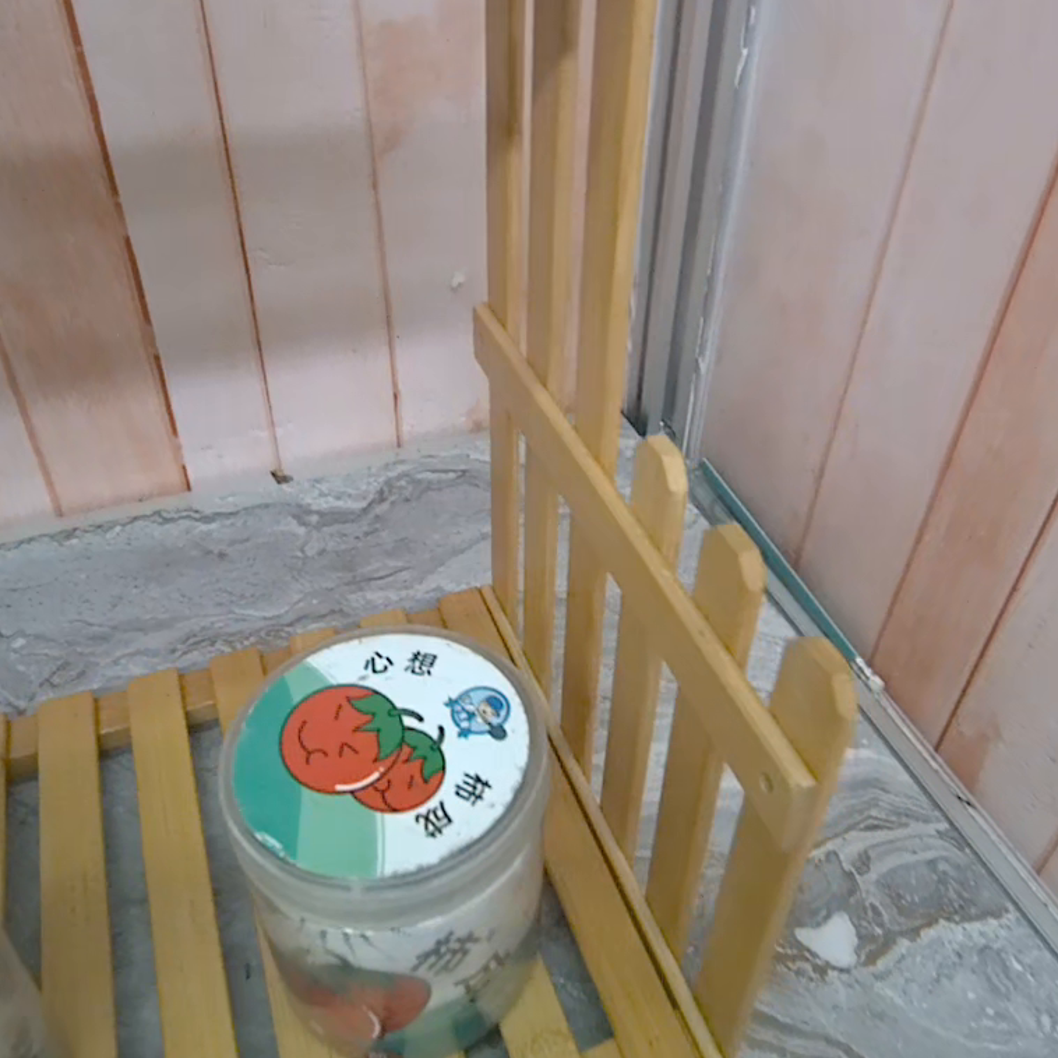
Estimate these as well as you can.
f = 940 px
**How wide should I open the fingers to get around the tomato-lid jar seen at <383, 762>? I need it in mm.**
74 millimeters

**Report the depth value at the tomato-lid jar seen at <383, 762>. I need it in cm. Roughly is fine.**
24 centimeters

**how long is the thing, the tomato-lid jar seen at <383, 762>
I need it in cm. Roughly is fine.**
12 centimeters

